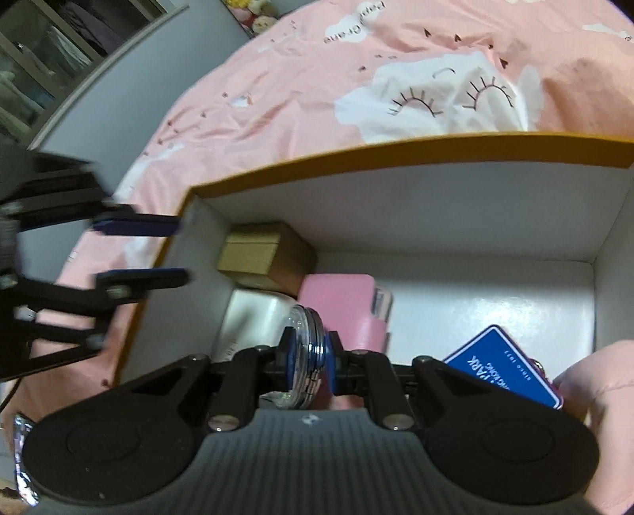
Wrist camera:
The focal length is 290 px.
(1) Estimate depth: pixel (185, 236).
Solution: around 0.223m
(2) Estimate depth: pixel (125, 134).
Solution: around 1.152m
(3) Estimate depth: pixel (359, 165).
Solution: around 0.144m
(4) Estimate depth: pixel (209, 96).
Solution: around 0.620m
